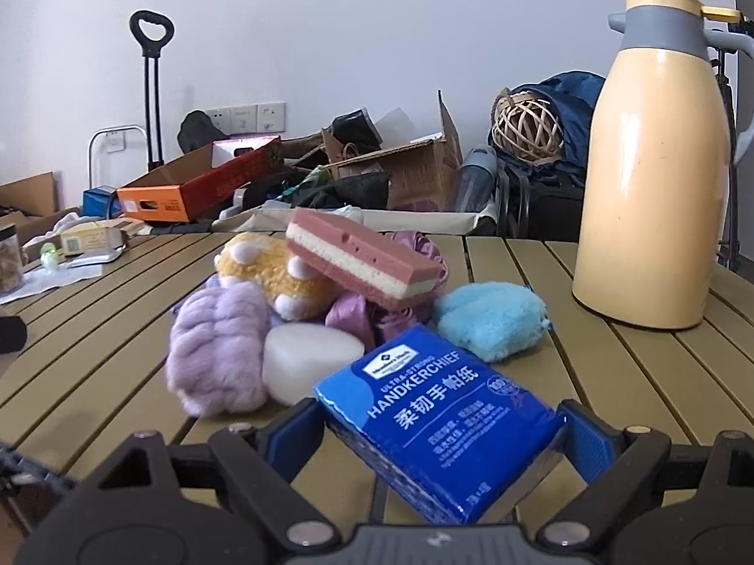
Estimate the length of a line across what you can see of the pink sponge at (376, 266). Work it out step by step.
Actual size ≈ 11.4 cm
Opposite edges: (291, 221), (431, 296)
Size in pixels = √((431 − 291)² + (296 − 221)²) = 159 px
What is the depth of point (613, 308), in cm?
37.2
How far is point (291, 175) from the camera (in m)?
0.792
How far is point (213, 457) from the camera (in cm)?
7.9
